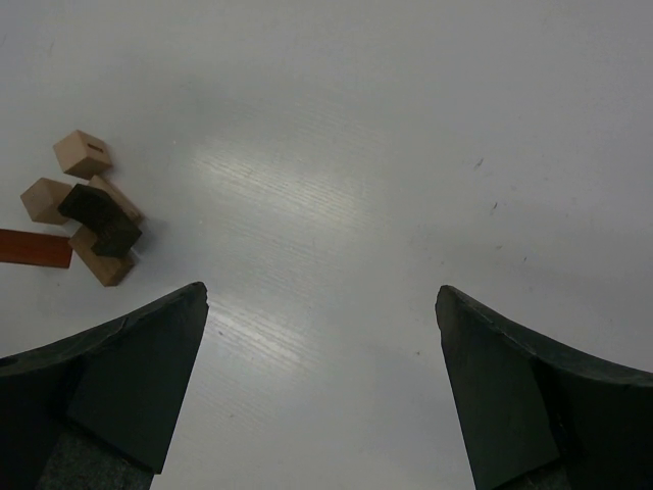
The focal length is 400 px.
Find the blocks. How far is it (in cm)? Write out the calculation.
Location: (100, 216)
Opposite edges: (71, 191), (128, 252)
Span in pixels = √((128 − 71)² + (252 − 191)²) = 83 px
Physical span ≈ 6.7 cm
Depth = focal length × physical span ÷ span in pixels = 400 × 6.7 ÷ 83 = 32.3 cm
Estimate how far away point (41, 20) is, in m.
0.413
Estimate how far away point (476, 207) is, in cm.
30.2
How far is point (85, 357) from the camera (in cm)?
8.0
